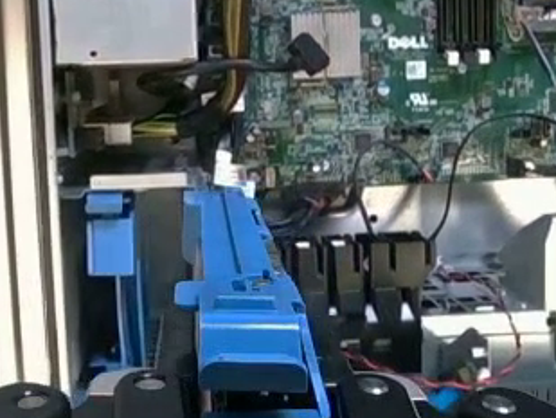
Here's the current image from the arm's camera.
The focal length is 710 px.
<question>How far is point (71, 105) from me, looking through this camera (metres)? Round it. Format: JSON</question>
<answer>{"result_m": 0.33}</answer>
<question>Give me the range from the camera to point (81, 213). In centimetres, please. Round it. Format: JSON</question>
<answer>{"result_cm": 34}</answer>
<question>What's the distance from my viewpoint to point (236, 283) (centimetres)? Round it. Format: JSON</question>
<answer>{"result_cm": 15}</answer>
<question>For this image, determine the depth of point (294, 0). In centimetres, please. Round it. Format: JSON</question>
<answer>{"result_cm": 46}</answer>
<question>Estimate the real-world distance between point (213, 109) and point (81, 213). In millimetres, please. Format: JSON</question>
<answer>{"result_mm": 97}</answer>
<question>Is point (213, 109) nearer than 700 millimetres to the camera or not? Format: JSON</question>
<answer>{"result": true}</answer>
